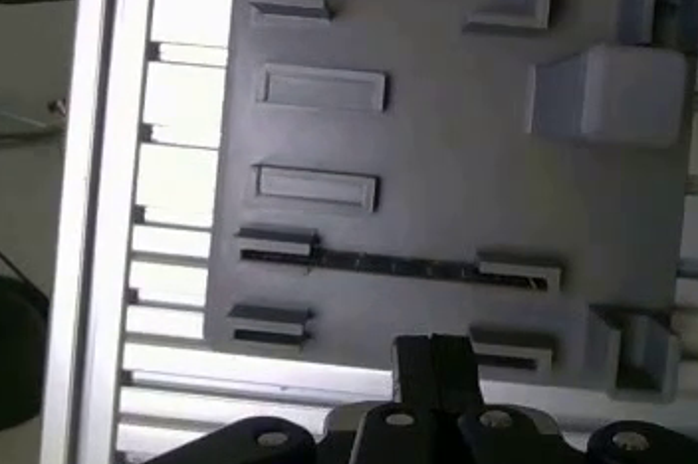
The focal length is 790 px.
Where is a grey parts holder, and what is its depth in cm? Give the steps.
Location: (453, 157)
Edge pixels: (224, 132), (684, 177)
Size in the image = √((684 − 224)² + (177 − 132)²) = 462 px
Real size ≈ 21.4 cm
Depth = focal length × real size ÷ size in the image = 790 × 21.4 ÷ 462 = 36.6 cm
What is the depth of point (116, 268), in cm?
37.6
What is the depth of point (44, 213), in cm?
118.7
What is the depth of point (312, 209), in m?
0.360
